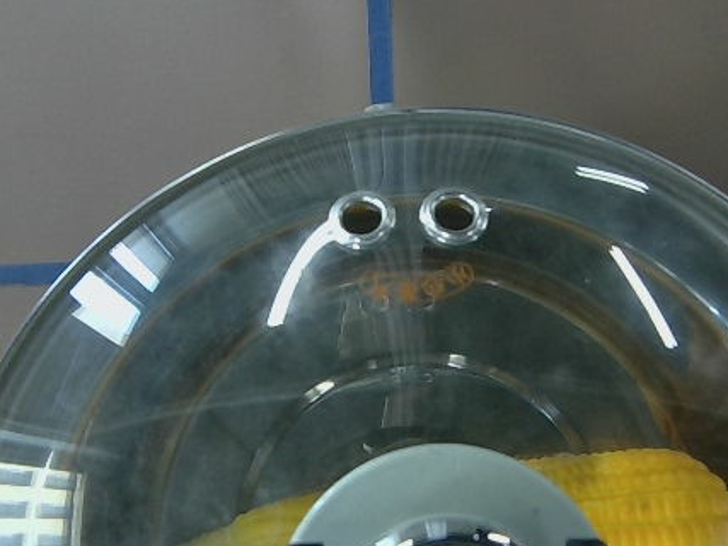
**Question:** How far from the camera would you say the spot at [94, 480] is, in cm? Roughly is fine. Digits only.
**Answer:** 20

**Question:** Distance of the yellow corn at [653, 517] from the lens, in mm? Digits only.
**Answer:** 206

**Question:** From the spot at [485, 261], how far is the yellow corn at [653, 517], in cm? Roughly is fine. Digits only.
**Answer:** 8

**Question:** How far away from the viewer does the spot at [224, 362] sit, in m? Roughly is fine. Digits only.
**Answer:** 0.22

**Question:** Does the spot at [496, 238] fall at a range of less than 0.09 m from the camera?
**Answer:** no

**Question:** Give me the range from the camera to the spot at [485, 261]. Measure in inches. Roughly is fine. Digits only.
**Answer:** 9

